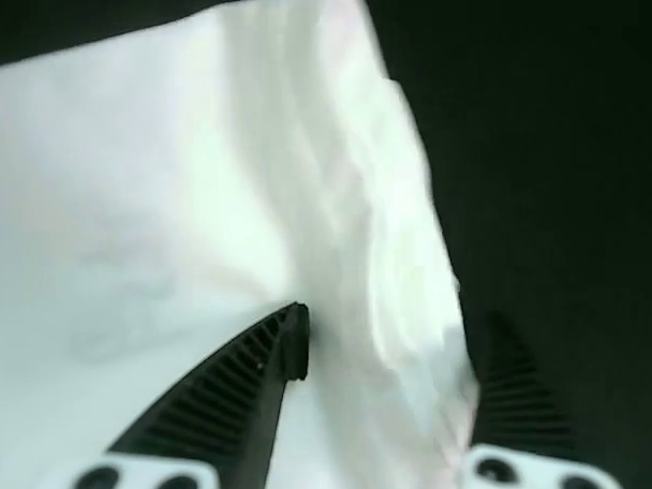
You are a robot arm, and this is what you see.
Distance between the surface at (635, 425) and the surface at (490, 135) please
4.1 inches

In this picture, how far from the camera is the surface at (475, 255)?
6.0 inches

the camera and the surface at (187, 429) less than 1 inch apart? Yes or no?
No

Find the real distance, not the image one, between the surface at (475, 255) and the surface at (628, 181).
2.5 inches

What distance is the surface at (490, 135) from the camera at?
6.3 inches

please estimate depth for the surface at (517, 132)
6.4 inches

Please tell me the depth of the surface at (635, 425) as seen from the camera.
5.9 inches

